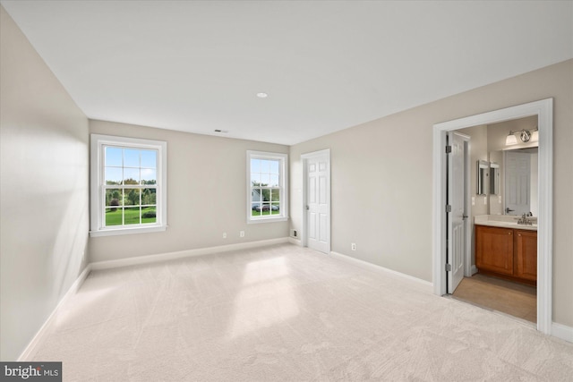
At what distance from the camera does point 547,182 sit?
7.48 ft

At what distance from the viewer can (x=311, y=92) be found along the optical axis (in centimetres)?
300

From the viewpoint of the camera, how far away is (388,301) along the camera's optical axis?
118 inches

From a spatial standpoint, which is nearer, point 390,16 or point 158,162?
point 390,16

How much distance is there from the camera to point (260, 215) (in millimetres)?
5965

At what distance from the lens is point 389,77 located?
102 inches

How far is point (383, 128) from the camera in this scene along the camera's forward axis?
154 inches

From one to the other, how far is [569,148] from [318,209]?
12.6 ft

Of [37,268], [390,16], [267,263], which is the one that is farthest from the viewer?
[267,263]

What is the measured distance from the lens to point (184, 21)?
174cm

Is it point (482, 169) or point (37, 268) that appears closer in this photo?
point (37, 268)

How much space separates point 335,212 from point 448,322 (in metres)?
2.67

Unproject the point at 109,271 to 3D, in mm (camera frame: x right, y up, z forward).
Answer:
(-2940, -1340, 4047)

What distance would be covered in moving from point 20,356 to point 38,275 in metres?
0.63

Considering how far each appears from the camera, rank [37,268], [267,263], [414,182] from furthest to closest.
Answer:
[267,263], [414,182], [37,268]

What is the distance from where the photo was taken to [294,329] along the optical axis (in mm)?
2367

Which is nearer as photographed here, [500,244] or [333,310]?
[333,310]

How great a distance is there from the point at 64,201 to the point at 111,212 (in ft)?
9.34

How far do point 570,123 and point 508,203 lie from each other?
7.93 ft

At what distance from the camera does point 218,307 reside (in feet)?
9.29

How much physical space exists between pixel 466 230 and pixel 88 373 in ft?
15.8

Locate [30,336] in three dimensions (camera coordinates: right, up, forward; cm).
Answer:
(-212, -121, 202)

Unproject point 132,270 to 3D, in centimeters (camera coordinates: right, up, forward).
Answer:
(-258, -134, 409)
